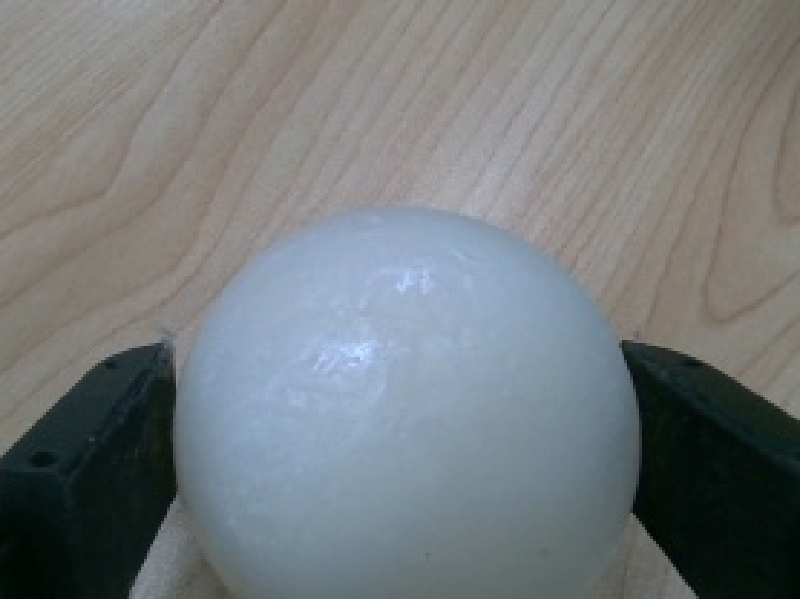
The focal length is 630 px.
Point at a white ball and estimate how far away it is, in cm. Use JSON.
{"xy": [407, 407], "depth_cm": 6.8}
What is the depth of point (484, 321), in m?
0.072
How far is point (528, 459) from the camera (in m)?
0.069
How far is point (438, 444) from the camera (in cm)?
6.8
